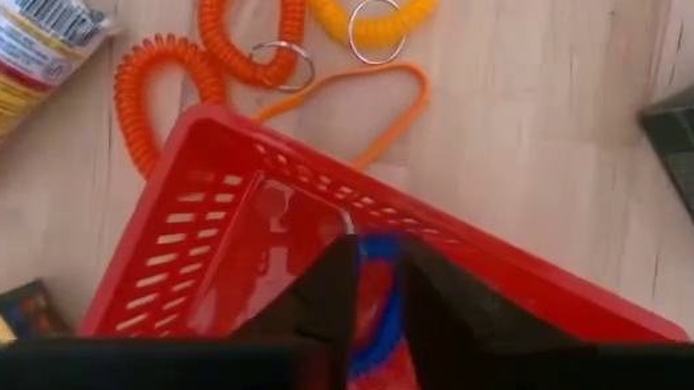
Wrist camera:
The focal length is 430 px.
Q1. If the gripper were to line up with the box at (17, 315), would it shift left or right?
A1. left

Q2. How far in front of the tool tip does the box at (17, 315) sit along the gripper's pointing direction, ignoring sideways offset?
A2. ~3 centimeters

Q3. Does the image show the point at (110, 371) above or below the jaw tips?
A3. below

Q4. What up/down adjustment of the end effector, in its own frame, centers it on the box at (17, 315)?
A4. down by 4 centimeters

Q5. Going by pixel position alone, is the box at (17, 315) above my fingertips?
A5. no

